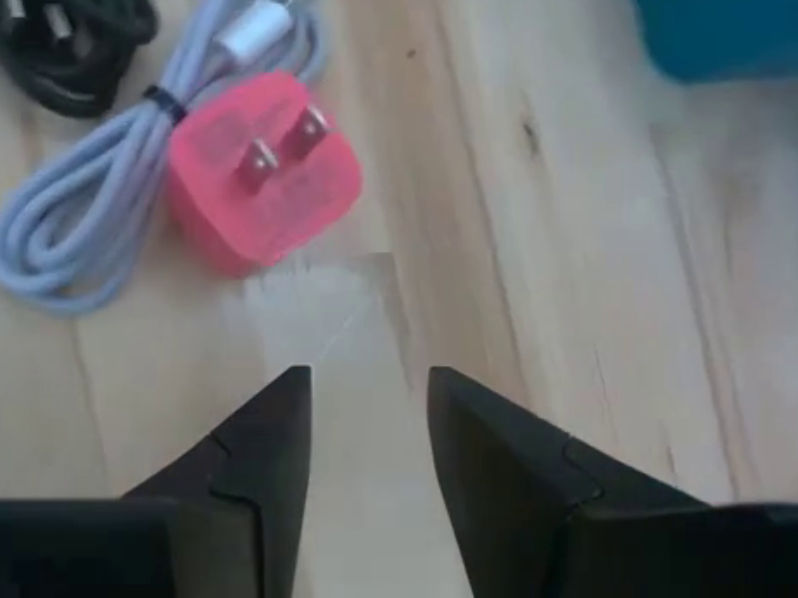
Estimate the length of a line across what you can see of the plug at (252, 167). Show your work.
Real size: about 3.4 cm
Opposite edges: (208, 103), (304, 243)
Size in pixels = sqrt((304 - 208)^2 + (243 - 103)^2) = 170 px
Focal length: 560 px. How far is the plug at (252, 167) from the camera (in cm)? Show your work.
Depth = focal length * real size / size in pixels = 560 * 3.4 / 170 = 11.2 cm
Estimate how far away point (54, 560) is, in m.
0.036
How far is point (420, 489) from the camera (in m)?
0.159
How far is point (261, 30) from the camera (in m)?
0.131
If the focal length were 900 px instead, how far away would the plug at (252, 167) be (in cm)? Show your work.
Depth = focal length * real size / size in pixels = 900 * 3.4 / 170 = 18.0 cm
